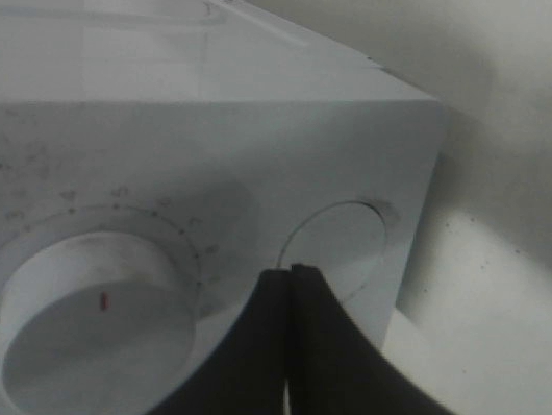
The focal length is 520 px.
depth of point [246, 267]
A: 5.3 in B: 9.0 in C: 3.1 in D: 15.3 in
A
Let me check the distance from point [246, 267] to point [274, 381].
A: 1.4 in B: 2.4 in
B
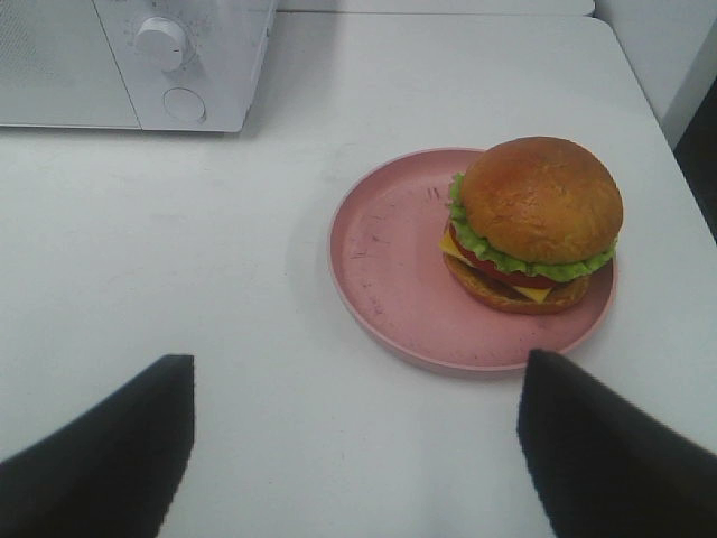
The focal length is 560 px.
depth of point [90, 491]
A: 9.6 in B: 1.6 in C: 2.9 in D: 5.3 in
C
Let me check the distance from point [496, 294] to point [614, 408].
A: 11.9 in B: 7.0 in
A
